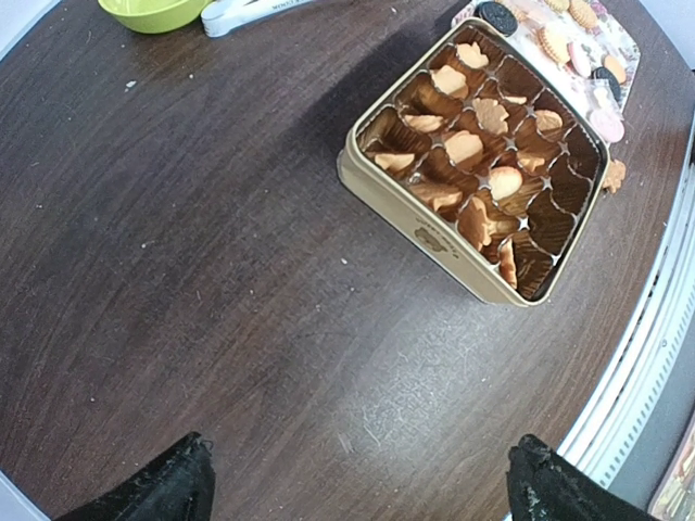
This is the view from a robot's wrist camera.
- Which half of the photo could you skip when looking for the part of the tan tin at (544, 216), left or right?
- left
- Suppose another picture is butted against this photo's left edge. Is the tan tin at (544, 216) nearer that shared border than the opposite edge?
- no
